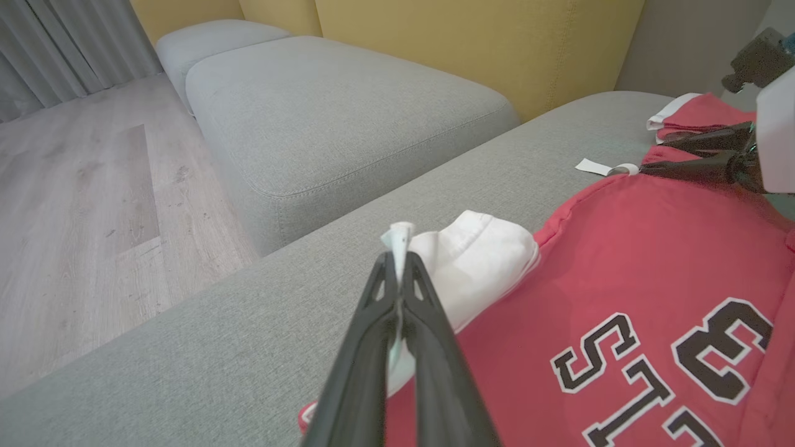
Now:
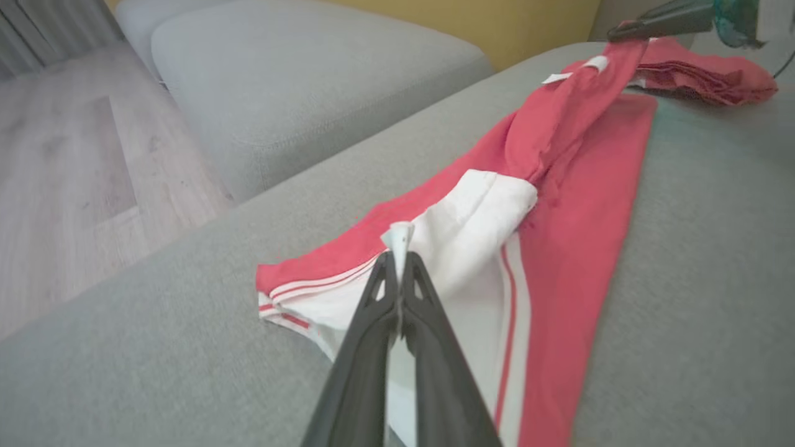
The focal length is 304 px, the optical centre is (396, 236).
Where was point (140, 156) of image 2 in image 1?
[167, 186]
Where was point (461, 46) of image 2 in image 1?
[484, 94]
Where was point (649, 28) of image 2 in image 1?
moved
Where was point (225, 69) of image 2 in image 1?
[251, 114]
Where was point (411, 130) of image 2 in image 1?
[433, 190]
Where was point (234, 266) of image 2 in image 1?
[238, 348]
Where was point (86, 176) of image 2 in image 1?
[115, 203]
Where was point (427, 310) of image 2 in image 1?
on the gripper
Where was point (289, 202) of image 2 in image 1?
[301, 269]
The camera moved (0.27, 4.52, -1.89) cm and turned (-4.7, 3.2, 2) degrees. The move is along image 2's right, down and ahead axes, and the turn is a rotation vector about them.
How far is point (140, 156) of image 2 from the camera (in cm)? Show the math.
In image 1: (167, 186)
Lens distortion: too large to triangulate
Depth by eye ≈ 107.5 cm
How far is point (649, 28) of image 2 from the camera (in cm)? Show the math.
In image 1: it moved, so can't triangulate
Depth by eye ≈ 26.4 cm
